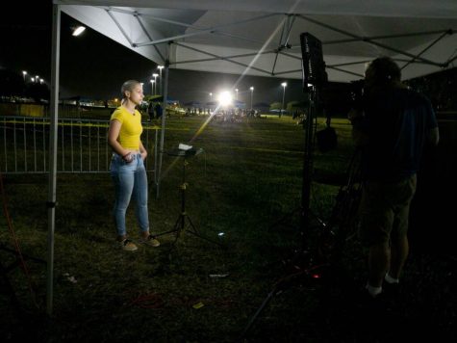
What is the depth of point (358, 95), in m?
2.875
